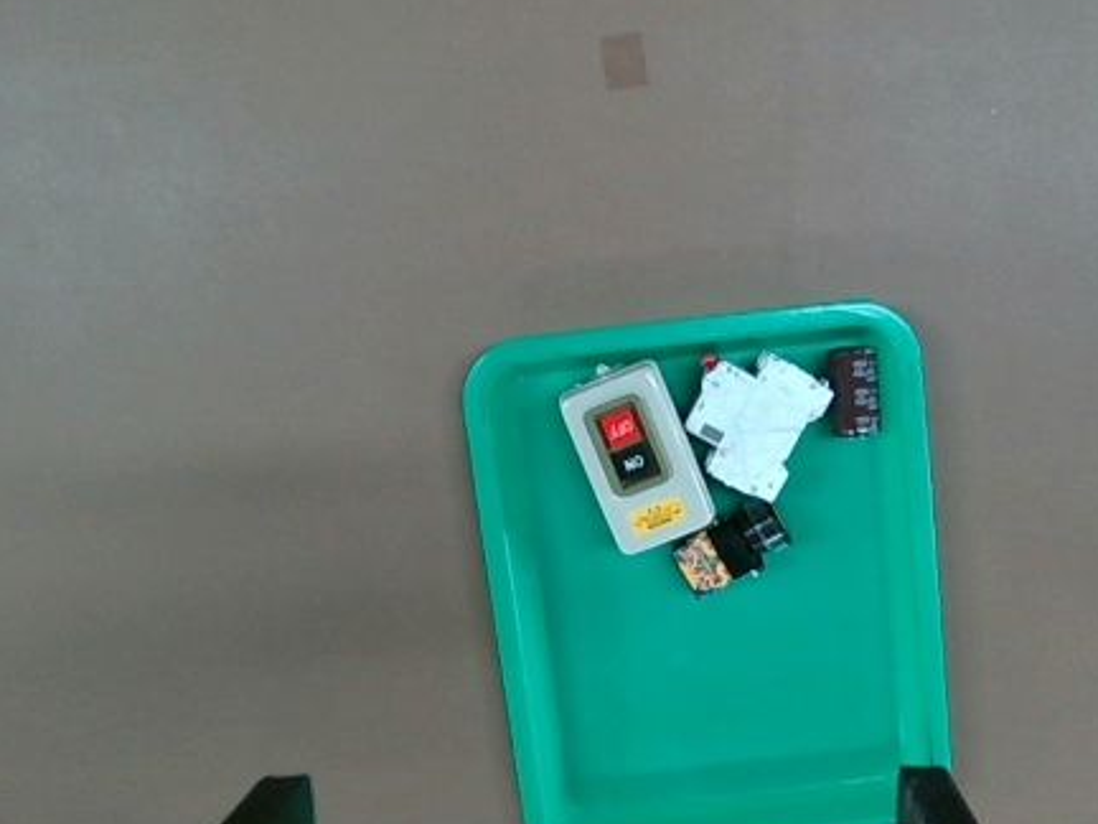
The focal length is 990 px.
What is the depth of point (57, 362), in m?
0.582
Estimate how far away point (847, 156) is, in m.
0.571
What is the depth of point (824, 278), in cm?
58.2
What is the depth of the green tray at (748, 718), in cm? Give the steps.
Actual span ≈ 26.2 cm
Opposite edges: (494, 611), (936, 563)
Span in the image = √((936 − 494)² + (611 − 563)²) = 445 px
Depth = focal length × actual span ÷ span in the image = 990 × 26.2 ÷ 445 = 58.3 cm
